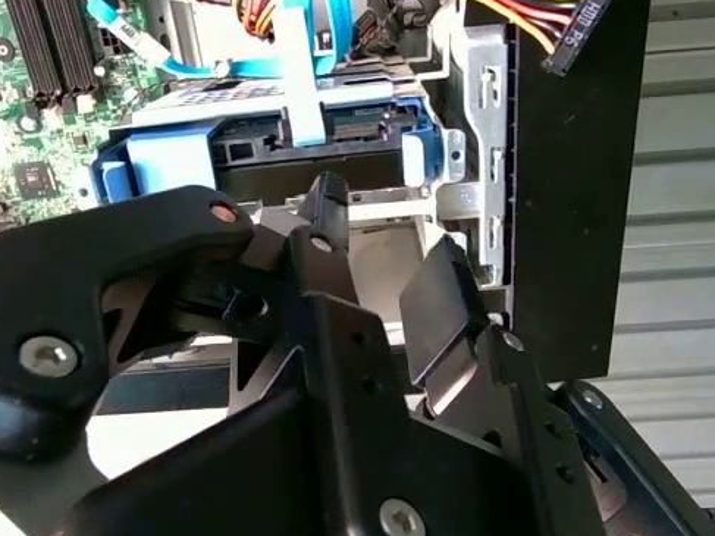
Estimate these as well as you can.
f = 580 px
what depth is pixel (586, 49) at 16 cm
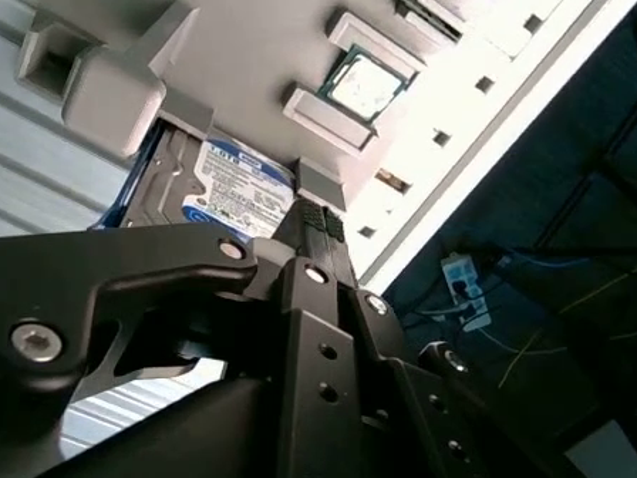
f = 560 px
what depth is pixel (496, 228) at 133 cm
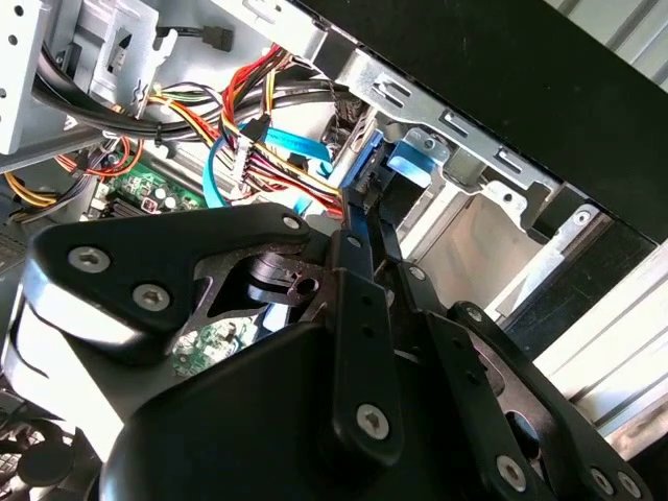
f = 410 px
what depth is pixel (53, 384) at 7 cm
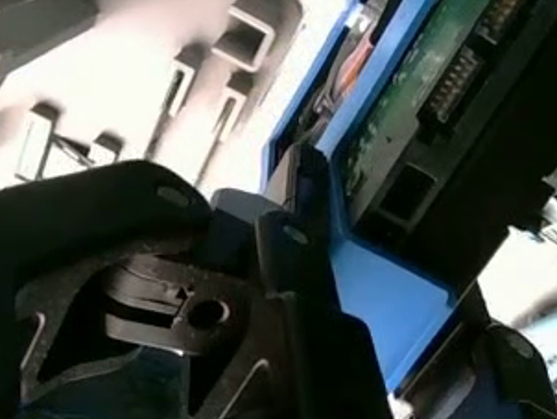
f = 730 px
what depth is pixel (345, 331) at 9 cm
